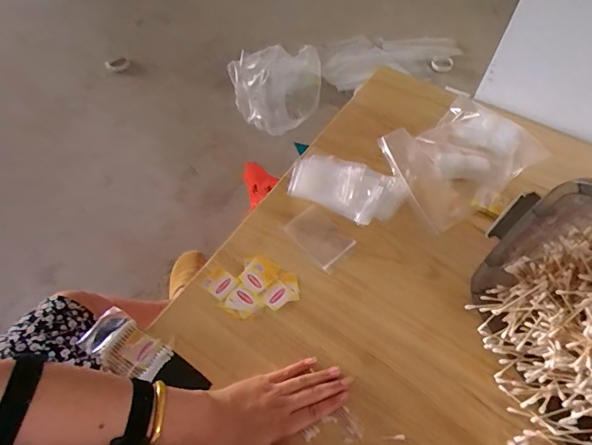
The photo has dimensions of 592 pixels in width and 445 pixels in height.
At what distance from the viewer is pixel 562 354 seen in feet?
1.563

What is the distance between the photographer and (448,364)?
528mm

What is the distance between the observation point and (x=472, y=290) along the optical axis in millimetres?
546

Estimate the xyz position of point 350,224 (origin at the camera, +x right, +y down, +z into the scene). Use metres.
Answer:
(0.083, 0.004, 0.620)

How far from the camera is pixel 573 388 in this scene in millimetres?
464

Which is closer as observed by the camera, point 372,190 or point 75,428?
point 75,428

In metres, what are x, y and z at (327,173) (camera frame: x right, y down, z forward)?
(0.050, -0.079, 0.658)

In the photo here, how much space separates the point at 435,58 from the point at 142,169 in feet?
3.975

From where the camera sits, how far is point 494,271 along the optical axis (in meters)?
0.532

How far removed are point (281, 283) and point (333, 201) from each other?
5.89 inches

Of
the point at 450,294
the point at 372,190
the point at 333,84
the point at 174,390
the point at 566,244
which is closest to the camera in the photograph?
the point at 174,390

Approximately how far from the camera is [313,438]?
474 millimetres

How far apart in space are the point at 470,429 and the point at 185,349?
0.365 meters

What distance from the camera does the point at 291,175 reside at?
2.195ft

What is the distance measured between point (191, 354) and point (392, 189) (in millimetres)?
386

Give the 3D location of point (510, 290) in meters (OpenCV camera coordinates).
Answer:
(0.280, 0.088, 0.534)

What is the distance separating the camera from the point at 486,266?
1.733ft

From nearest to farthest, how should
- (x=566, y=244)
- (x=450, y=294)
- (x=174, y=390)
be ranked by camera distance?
(x=174, y=390)
(x=566, y=244)
(x=450, y=294)

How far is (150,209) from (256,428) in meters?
1.039

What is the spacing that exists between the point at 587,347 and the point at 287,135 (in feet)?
3.618

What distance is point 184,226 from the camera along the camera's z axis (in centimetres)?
133.5

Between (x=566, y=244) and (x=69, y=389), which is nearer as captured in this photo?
(x=69, y=389)

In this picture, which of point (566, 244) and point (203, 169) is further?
point (203, 169)
